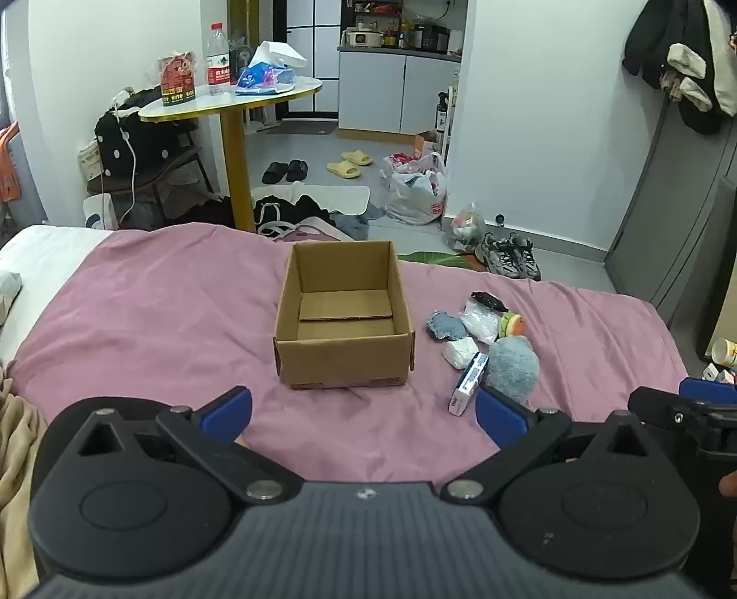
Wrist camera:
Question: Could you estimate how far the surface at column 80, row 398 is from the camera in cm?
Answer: Maybe 36.9cm.

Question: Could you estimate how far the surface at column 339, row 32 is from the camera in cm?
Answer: Maybe 221.6cm.

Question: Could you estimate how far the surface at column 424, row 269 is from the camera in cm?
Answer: Maybe 60.6cm.

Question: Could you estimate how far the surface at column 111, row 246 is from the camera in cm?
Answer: Maybe 61.4cm.

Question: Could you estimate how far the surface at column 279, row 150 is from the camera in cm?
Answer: Maybe 227.9cm.

